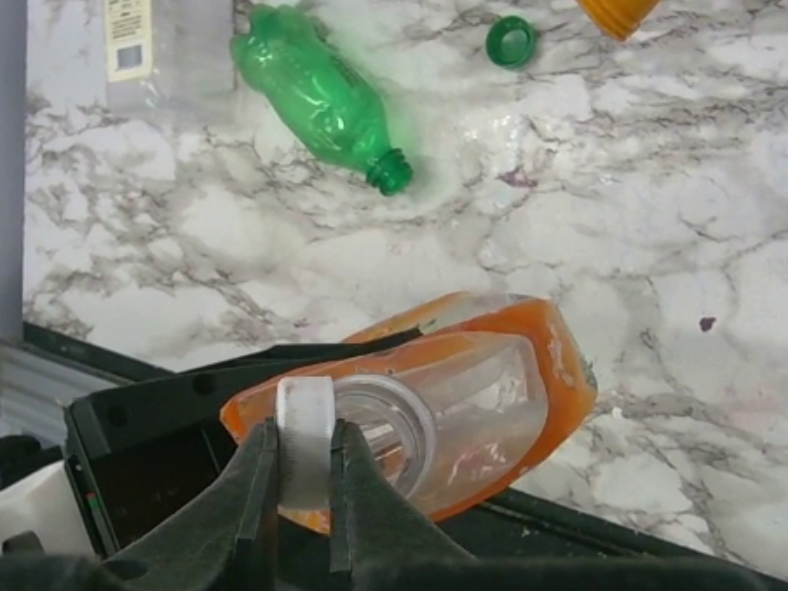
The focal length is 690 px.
Claim one: the dark green cap located at 511,40 is bigger than the slim green bottle located at 319,95. Claim two: the slim green bottle located at 319,95 is bigger than the dark green cap located at 511,40. Which claim is false, claim one or claim two?
Claim one.
Which is safer from a crop that removes the bottom part of the photo, the white cap located at 305,426 or the dark green cap located at 511,40?
The dark green cap.
If an editor dragged the two together until they overlapped, respecting occlusion by depth, which of the dark green cap located at 511,40 or the white cap located at 305,426 would stay fully visible?
The white cap.
As the camera sees it, on which side, right or left, is the dark green cap located at 511,40 free to be touched without a sideways swipe also catching the white cap located at 305,426?
Right.
To place a cup beside the white cap located at 305,426 on the side away from the dark green cap located at 511,40, should it go left or right of the white cap located at 305,426 in the image?
Left.
For a product photo, which of the slim green bottle located at 319,95 or the dark green cap located at 511,40 would fit in the smaller light tent?
The dark green cap.
